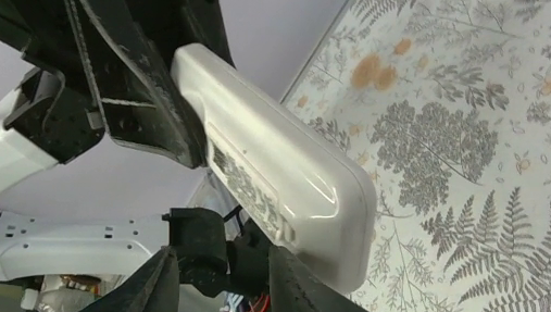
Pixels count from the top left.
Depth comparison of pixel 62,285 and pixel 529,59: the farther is pixel 62,285.
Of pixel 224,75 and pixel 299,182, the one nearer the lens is pixel 299,182.
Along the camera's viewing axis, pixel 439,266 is 0.412 m out.
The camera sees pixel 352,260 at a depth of 0.139 m.
